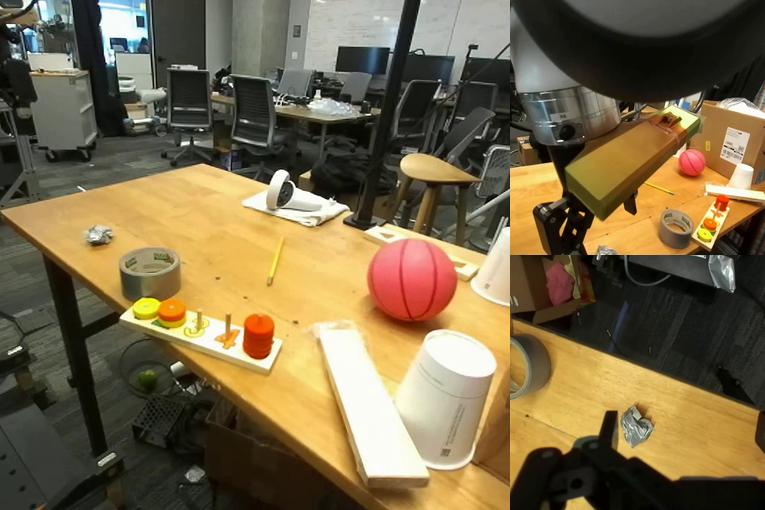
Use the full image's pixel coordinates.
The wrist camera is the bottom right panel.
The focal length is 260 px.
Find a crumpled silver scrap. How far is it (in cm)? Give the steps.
Location: (636, 427)
Edges: (622, 414), (646, 439)
Apparent span = √((646 - 622)² + (439 - 414)²) = 35 px
True span ≈ 4.9 cm
Distance from the camera = focal length · true span / apparent span = 260 · 4.9 / 35 = 36.4 cm
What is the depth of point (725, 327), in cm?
121.0
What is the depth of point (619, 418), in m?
0.385
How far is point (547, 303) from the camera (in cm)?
152.3
